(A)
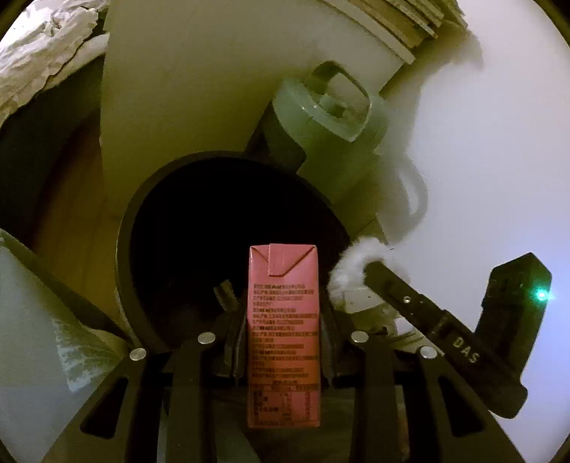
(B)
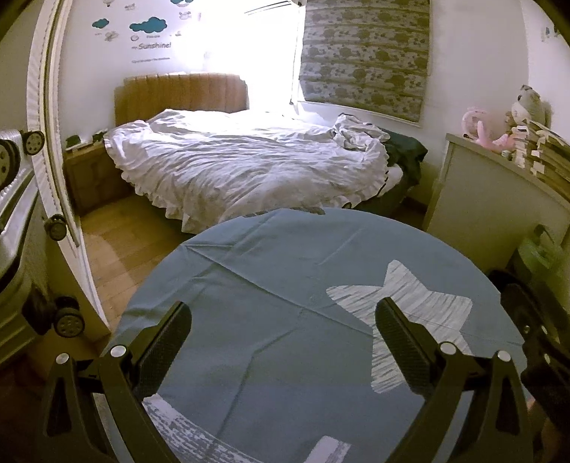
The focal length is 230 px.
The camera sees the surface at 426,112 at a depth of 1.376 m.
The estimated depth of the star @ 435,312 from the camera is 0.240 m.
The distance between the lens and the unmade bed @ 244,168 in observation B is 0.793 m.
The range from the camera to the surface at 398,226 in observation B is 0.404 m.
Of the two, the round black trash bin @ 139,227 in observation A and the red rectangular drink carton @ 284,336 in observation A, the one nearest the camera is the red rectangular drink carton.
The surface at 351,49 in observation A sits 0.318 m from the camera.
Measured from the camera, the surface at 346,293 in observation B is 0.266 m away.
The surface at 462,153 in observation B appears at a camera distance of 0.533 m.
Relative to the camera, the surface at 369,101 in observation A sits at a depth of 0.240 m.
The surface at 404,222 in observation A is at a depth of 0.396 m.
